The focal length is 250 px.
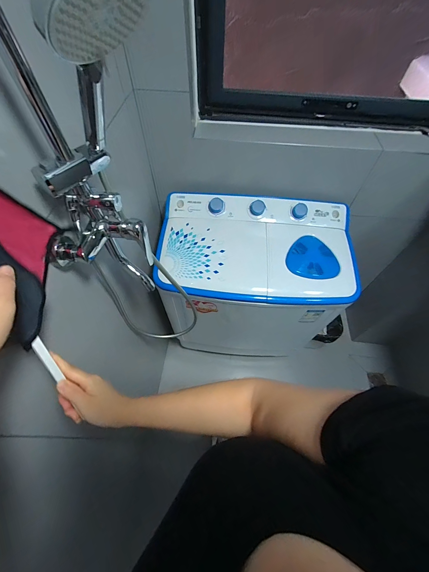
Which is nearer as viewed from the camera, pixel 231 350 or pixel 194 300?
pixel 194 300

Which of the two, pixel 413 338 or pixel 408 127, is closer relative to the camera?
pixel 408 127

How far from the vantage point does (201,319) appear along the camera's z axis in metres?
1.507

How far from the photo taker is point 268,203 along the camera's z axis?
95.1 cm

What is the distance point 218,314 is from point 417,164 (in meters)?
1.125

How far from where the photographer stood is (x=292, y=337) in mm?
1501

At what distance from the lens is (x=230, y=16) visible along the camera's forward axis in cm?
141.9

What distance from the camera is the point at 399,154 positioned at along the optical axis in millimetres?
865

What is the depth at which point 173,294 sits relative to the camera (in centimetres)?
88.5

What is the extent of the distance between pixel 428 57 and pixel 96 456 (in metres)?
2.758

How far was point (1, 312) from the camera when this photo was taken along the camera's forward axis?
23.7 cm

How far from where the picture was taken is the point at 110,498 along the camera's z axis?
28.55 inches

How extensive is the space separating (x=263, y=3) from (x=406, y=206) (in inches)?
52.98

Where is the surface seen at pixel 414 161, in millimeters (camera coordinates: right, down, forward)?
(694, -434, 858)

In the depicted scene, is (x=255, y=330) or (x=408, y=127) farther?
(x=255, y=330)

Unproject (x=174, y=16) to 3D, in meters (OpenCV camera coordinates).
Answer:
(-0.098, -0.655, 0.600)

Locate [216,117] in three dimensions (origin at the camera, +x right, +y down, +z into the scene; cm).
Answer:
(0.8, -64.2, 93.9)

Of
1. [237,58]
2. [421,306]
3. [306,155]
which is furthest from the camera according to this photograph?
[237,58]

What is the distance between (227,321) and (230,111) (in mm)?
1070

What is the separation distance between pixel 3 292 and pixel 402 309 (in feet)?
5.965

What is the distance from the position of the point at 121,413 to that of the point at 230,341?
120.3 centimetres

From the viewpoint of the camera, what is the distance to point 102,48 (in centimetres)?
27.5

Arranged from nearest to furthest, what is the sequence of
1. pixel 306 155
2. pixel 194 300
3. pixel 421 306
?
pixel 194 300 → pixel 306 155 → pixel 421 306
